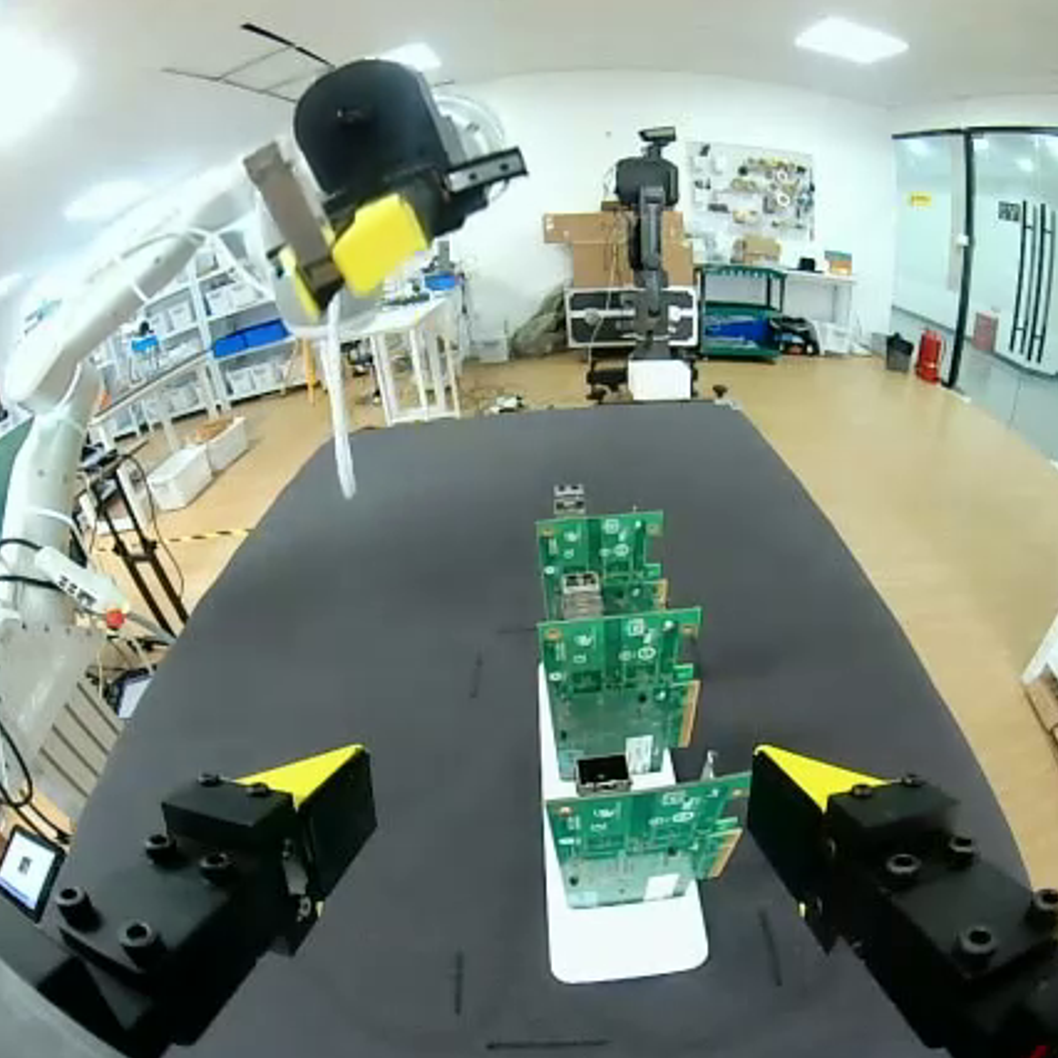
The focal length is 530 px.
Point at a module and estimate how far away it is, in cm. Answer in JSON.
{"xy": [622, 689], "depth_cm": 23.2}
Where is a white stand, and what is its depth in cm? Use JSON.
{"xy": [654, 937], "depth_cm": 21.5}
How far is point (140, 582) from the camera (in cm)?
130.2
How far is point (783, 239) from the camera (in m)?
3.488
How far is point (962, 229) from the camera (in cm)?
264.5
